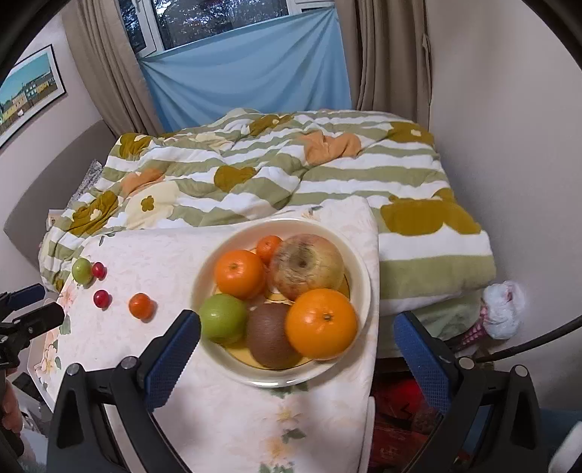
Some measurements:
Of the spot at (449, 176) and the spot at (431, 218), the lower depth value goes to the spot at (431, 218).
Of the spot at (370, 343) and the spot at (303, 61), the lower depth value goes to the spot at (370, 343).
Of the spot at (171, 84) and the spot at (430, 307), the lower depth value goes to the spot at (430, 307).
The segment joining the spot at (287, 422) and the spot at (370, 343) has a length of 0.11 meters.
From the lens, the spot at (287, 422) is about 0.17 meters away.
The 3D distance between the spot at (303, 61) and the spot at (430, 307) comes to 1.37 meters.
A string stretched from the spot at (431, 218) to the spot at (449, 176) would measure 0.65 meters.
